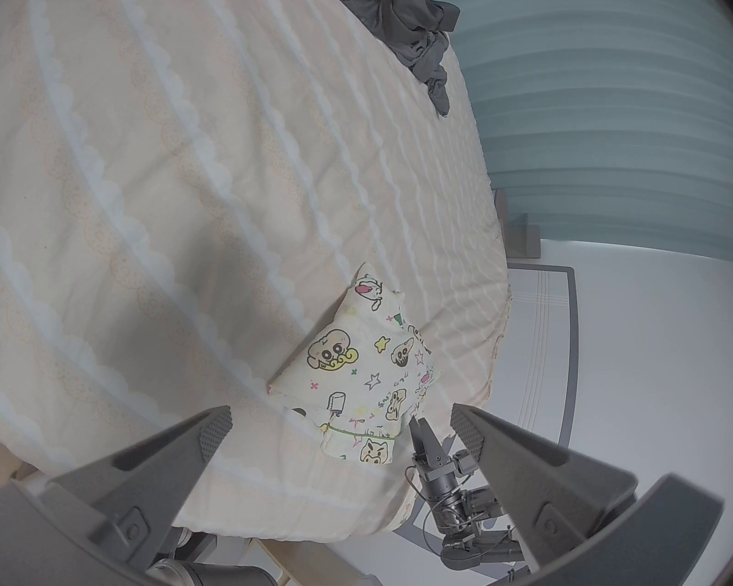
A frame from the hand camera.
- Where along the depth axis is point (389, 144), counting from the camera in metres? Round it.
- 0.33m.
- distance camera point (235, 190)
(Unit: metres) Round it.
- 0.16m.
- Say whether point (463, 411) is located less than 0.04m from the camera that shot this.
- No.
- Give me the depth of point (450, 158). (Unit: metres) Round it.
- 0.57m.
- Between point (154, 240) and point (315, 382), which is nearer the lens?
- Point (154, 240).
